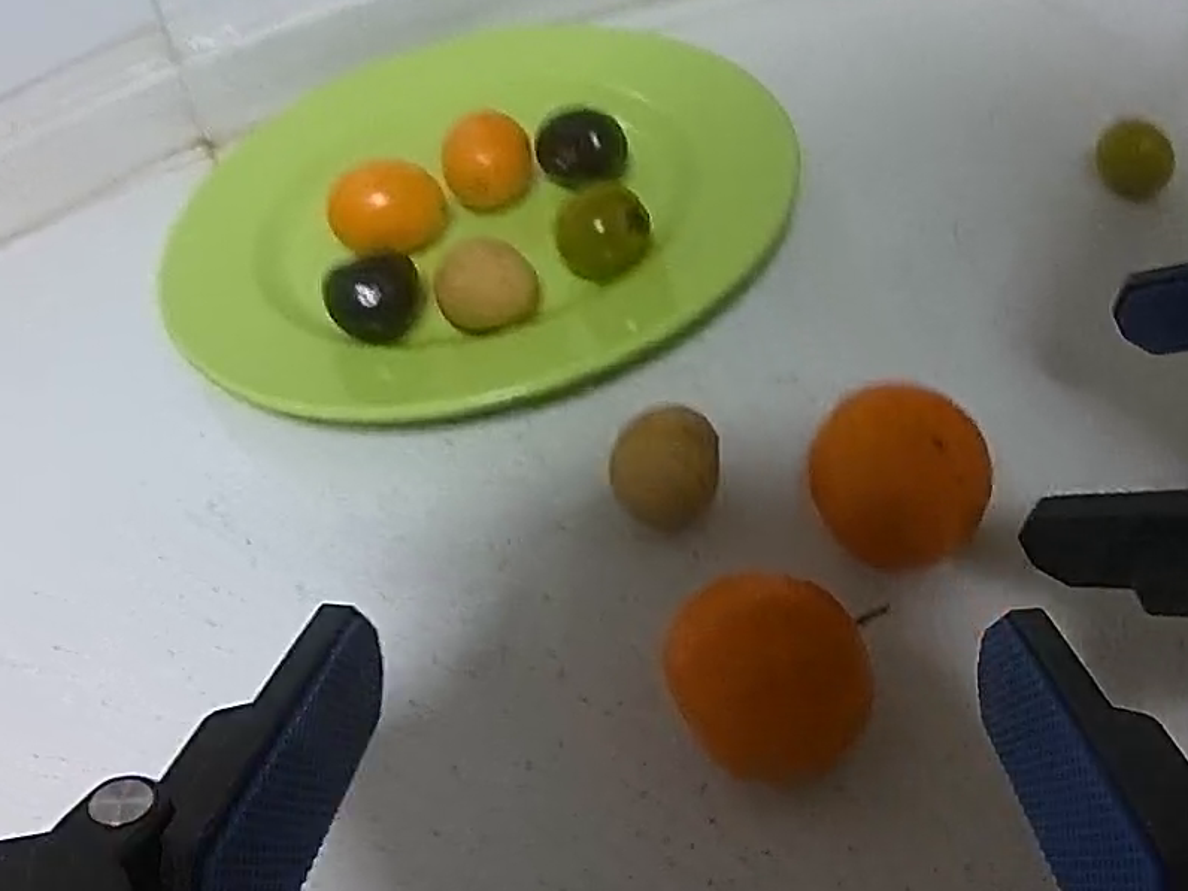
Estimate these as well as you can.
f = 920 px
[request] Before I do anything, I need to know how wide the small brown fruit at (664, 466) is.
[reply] 2.5 cm
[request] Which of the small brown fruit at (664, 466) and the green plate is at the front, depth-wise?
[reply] the small brown fruit
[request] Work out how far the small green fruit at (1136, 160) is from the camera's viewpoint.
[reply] 28.2 cm
